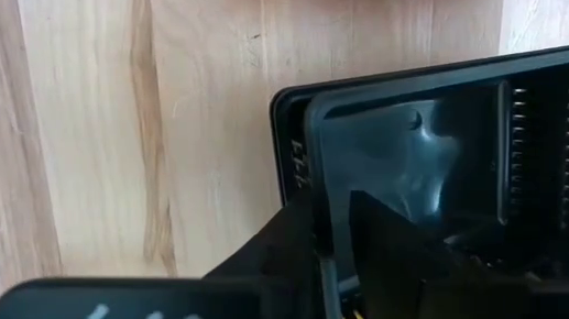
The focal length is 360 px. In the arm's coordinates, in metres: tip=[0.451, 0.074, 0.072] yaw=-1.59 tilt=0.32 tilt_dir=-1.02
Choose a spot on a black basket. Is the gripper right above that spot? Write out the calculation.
Black basket: at (483, 142)
Going straight down, the gripper lands at: (278, 156)
Offset right in the picture ≈ 0.110 m
Offset up in the picture ≈ 0.004 m
Picture right, in the arm's axes = (cos(yaw), sin(yaw)) = (cos(-1.59), sin(-1.59)) = (-0.019, -1.000)
Picture up, in the arm's axes = (-sin(yaw), cos(yaw)) = (1.000, -0.019)
Move = offset right × picture right + offset up × picture up = 0.110 × (-0.019, -1.000) + 0.004 × (1.000, -0.019) = (0.002, -0.110) m
Goal = tip + move = (0.451, 0.074) + (0.002, -0.110) = (0.453, -0.036) m
Length of the move = √(0.002² + (-0.110)²) = 0.110 m
Lined up (within 0.02 m)? 0.110 ≥ 0.02, so no
